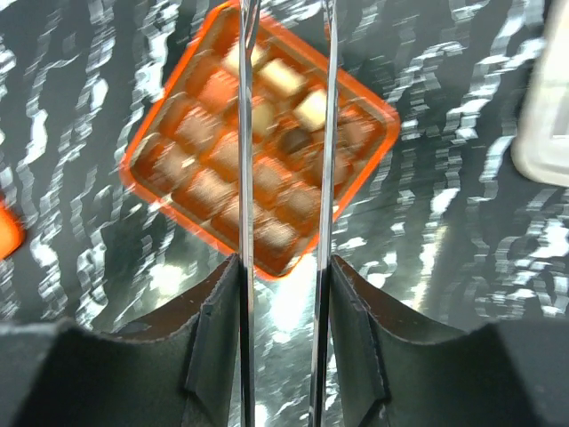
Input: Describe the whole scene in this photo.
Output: A gripper with two dark jaws and long, thin metallic strips reaches over a dark surface with a pale, marble-like pattern. Beneath it is an orange tray split into compartments, with several small pale and brown pieces toward one end. Part of a white object shows at the right edge and part of an orange object at the left.
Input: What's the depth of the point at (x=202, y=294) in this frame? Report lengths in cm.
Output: Estimated at 9.9 cm.
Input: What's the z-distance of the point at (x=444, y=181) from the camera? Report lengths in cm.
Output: Looks like 35.3 cm.
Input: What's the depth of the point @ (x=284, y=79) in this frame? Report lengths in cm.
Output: The depth is 32.0 cm.
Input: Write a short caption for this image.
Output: A gripper hovers over an orange divided tray on a dark marbled surface.
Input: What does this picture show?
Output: It shows a gripper held above an orange compartment tray with a few small pieces in it, on a dark marbled surface.
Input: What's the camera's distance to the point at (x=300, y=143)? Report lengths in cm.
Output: Roughly 33.1 cm.
